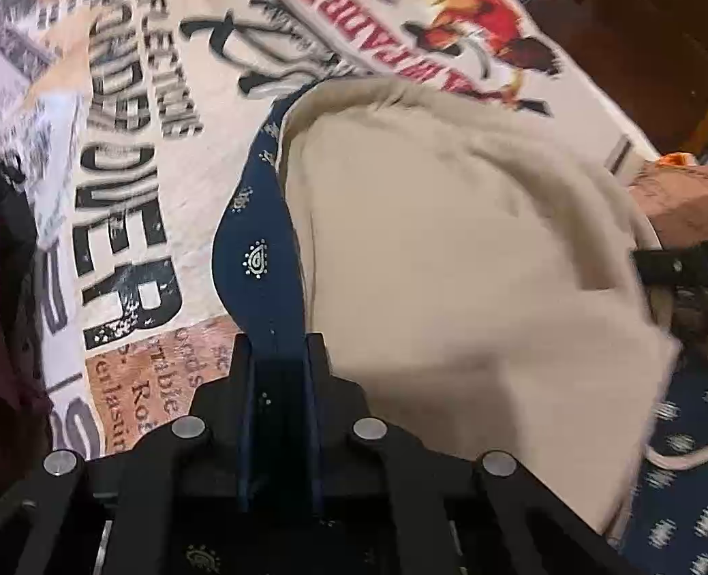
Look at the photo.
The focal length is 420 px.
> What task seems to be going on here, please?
Handling or folding a fabric item
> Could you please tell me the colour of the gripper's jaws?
Black
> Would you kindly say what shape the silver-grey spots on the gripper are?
Round
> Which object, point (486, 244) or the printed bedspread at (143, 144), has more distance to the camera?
The printed bedspread at (143, 144).
